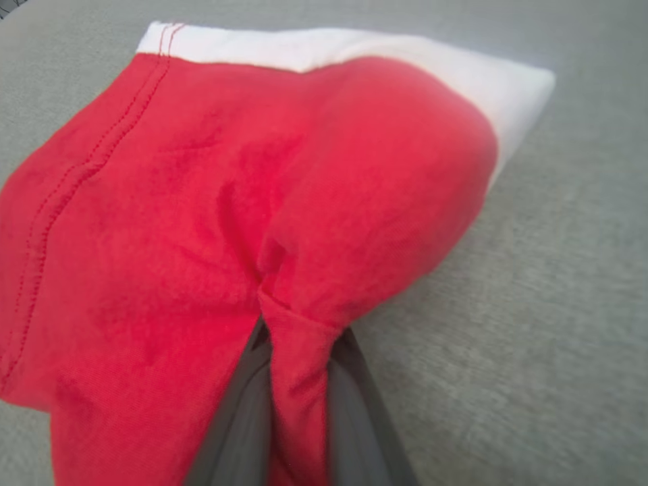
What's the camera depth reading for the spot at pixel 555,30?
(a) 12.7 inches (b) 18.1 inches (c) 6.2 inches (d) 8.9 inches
(c)
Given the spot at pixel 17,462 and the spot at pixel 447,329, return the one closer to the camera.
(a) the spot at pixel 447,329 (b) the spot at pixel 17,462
(a)
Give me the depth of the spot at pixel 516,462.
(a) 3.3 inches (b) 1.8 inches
(a)
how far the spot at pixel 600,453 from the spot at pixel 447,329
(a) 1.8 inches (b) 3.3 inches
(a)
